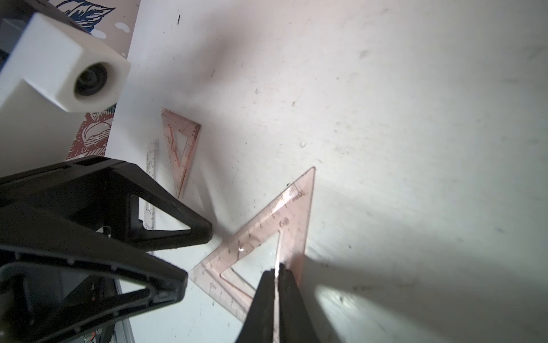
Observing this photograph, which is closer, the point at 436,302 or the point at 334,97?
the point at 436,302

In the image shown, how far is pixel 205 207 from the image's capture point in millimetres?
151

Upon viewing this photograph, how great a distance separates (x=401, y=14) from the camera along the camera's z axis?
78mm

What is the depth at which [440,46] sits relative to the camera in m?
0.069

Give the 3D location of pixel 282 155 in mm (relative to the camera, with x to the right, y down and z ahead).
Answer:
(5, -7, 107)

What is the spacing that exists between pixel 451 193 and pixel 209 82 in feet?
0.567

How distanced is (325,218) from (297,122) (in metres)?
0.048

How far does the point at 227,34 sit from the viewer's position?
0.158 meters

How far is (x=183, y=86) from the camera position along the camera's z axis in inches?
8.06

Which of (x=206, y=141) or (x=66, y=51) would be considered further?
(x=206, y=141)

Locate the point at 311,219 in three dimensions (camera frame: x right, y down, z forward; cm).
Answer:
(1.8, 2.2, 9.3)

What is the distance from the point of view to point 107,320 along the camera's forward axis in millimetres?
82

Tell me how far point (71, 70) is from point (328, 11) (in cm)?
11.9

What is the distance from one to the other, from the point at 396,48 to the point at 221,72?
0.123 meters

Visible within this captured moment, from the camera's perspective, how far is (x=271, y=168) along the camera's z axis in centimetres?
11.1

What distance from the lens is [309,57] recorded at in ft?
0.336

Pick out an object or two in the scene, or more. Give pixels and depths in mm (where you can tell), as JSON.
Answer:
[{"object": "pinkish set square", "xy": [267, 237], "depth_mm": 109}, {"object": "clear straight ruler", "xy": [151, 166]}]
